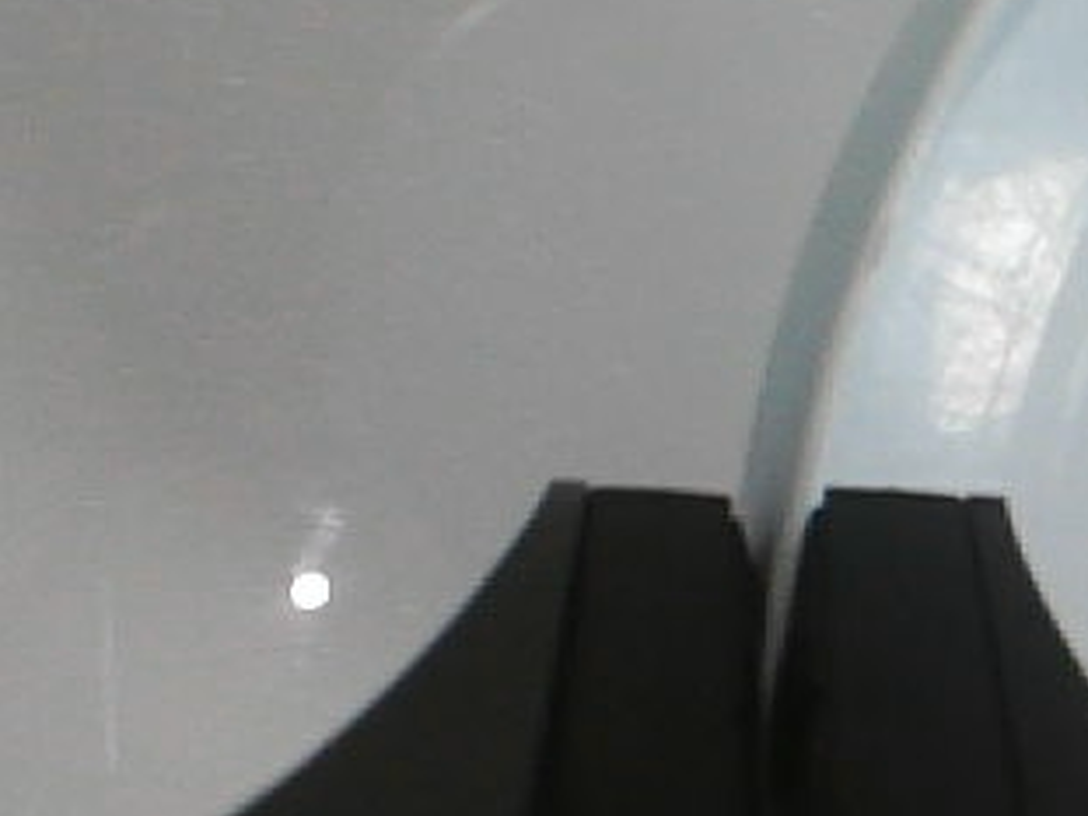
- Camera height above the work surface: 24.8 centimeters.
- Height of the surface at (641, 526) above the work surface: 14.4 centimeters.
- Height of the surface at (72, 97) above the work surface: 0.0 centimeters.
